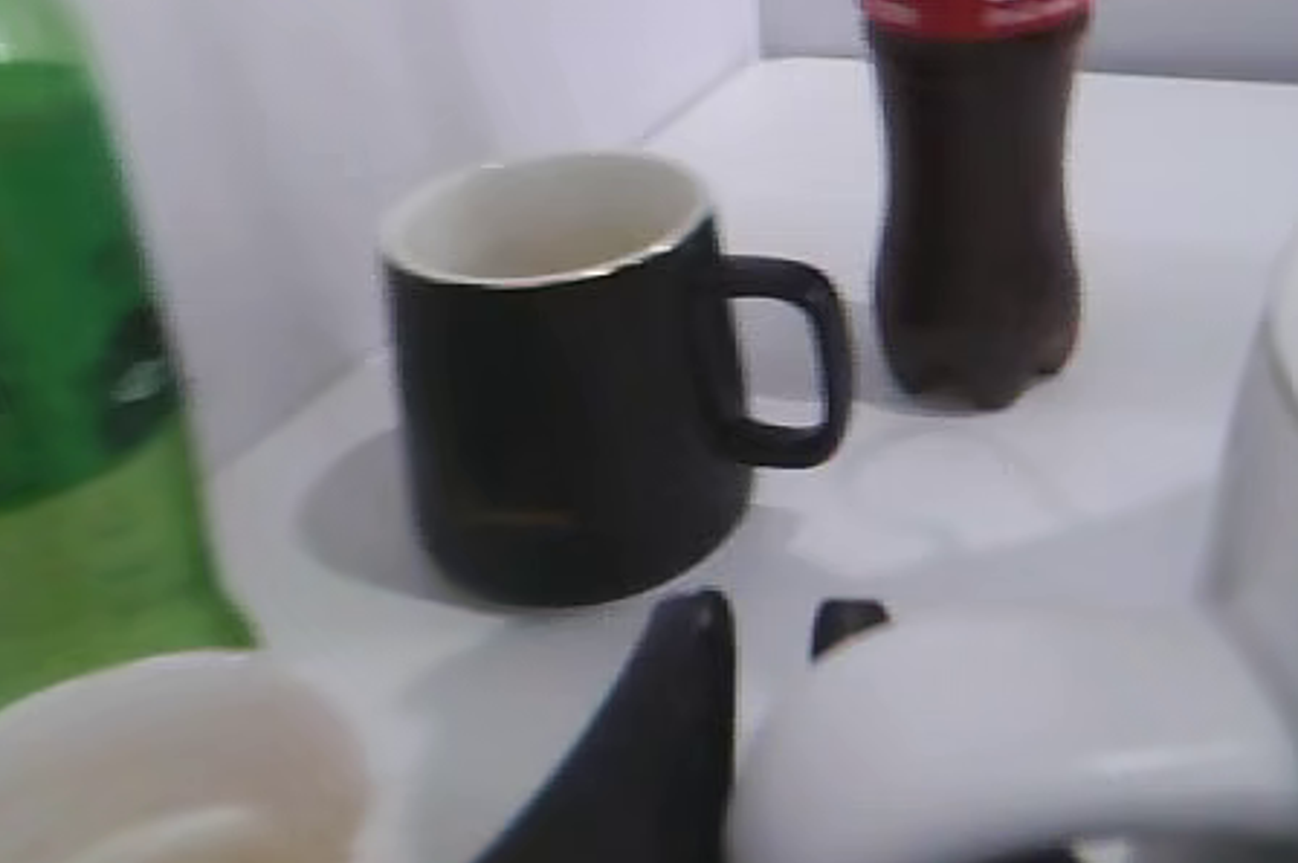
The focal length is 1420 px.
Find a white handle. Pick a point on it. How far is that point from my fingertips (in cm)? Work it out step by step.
Where the fingertips would meet: pixel (769, 740), depth ≈ 12.0 cm
White handle: pixel (1027, 757), depth ≈ 7.2 cm
Ahead = object depth - fingertip depth = 7.2 - 12.0 = -4.8 cm
Right of the fingertips ≈ 1.2 cm
Down from the fingertips ≈ -1.3 cm
Straight-line distance = √(ahead² + right² + down²) = √((-4.8)² + 1.2² + (-1.3)²) = 5.1 cm
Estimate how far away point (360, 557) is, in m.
0.370
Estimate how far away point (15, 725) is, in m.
0.206
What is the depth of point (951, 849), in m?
0.069
